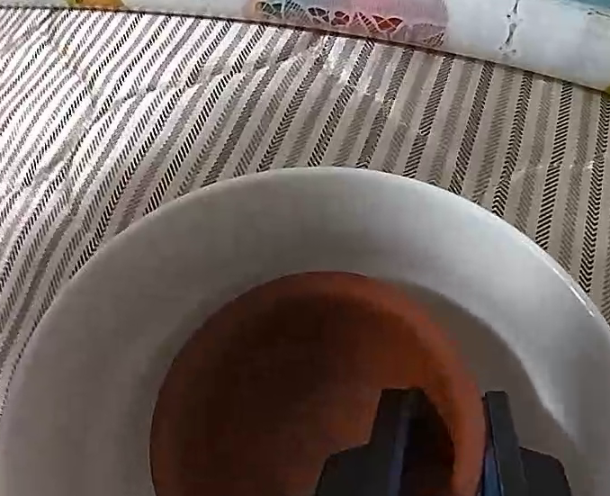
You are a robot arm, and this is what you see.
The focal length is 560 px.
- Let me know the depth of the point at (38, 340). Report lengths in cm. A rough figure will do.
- 10 centimetres
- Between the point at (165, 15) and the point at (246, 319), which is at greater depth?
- the point at (165, 15)
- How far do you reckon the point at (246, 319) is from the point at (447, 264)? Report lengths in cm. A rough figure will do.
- 4 centimetres
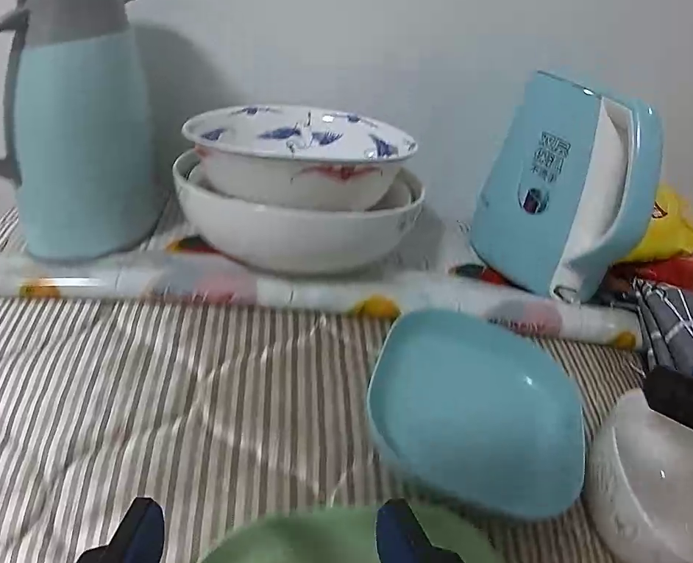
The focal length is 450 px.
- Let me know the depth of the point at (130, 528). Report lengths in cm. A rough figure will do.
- 8 centimetres
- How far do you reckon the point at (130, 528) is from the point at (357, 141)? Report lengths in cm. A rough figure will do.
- 38 centimetres
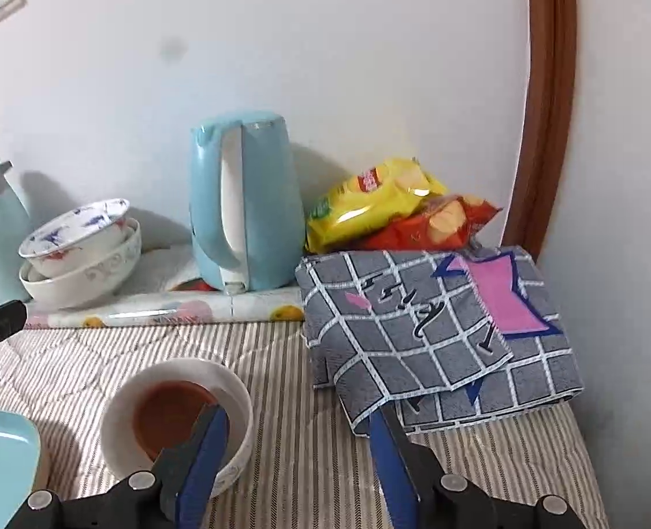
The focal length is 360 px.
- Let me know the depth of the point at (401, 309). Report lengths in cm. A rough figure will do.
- 33 centimetres
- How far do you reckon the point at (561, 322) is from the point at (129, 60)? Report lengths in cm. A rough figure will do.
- 63 centimetres
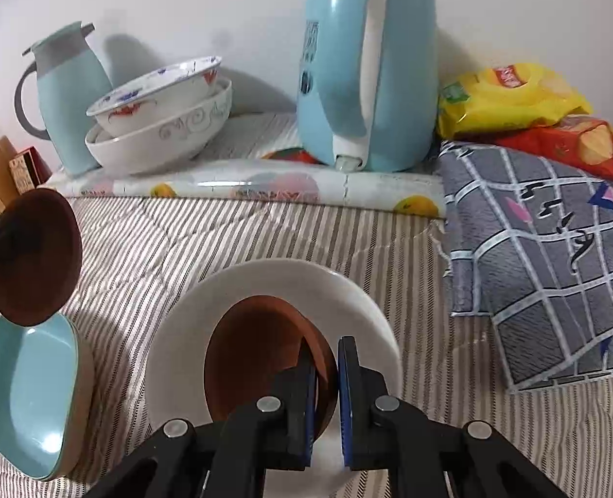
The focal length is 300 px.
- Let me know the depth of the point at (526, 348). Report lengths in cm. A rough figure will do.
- 12 centimetres
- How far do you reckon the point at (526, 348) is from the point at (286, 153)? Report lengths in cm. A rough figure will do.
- 29 centimetres
